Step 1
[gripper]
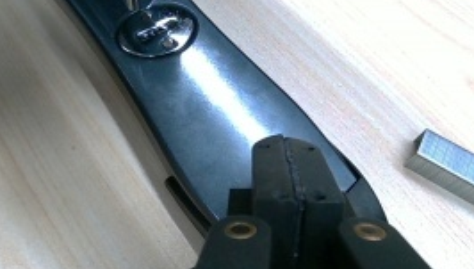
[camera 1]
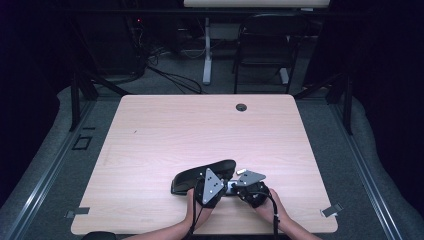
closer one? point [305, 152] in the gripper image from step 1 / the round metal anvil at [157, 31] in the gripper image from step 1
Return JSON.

{"answer": "point [305, 152] in the gripper image from step 1"}

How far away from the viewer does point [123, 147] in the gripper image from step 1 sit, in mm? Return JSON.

{"answer_mm": 132}

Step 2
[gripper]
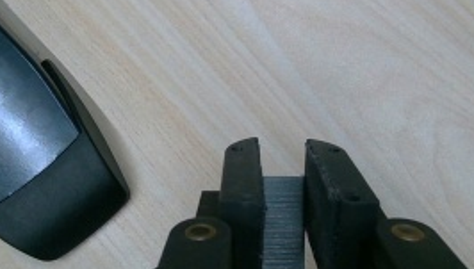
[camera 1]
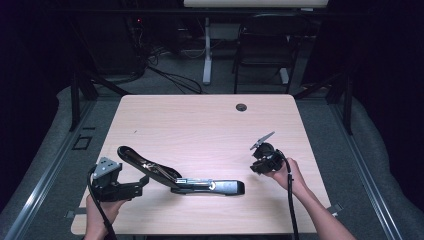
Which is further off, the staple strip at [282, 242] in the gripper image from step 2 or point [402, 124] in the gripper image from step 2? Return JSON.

{"answer": "point [402, 124] in the gripper image from step 2"}

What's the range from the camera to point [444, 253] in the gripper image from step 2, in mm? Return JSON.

{"answer_mm": 63}

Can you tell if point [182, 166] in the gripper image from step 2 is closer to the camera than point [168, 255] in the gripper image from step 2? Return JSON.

{"answer": false}

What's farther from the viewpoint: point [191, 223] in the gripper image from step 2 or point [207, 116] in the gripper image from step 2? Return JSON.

{"answer": "point [207, 116] in the gripper image from step 2"}

